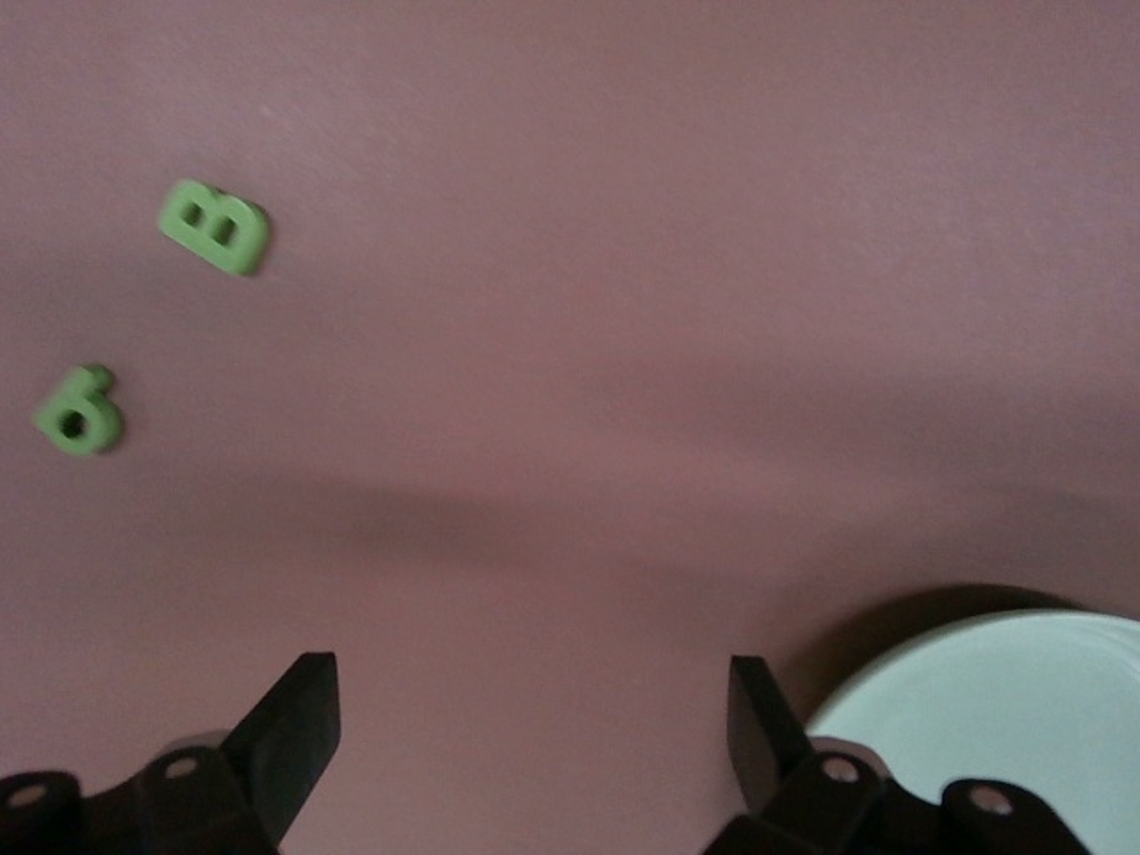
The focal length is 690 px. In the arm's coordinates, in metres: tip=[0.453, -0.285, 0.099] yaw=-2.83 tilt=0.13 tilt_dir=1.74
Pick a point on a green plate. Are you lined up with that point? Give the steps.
Green plate: pixel (1017, 711)
Going straight down, the gripper lands at: (554, 534)
Offset right in the picture ≈ 0.190 m
Offset up in the picture ≈ -0.080 m
Picture right, in the arm's axes = (cos(yaw), sin(yaw)) = (cos(-2.83), sin(-2.83)) = (-0.952, -0.307)
Picture up, in the arm's axes = (-sin(yaw), cos(yaw)) = (0.307, -0.952)
Move = offset right * picture right + offset up * picture up = 0.190 * (-0.952, -0.307) + (-0.080) * (0.307, -0.952) = (-0.205, 0.018) m
Target = tip + move = (0.453, -0.285) + (-0.205, 0.018) = (0.248, -0.267) m
Distance to move = sqrt((-0.205)^2 + 0.018^2) = 0.206 m
Lined up (within 0.02 m)? 0.206 >= 0.02, so no
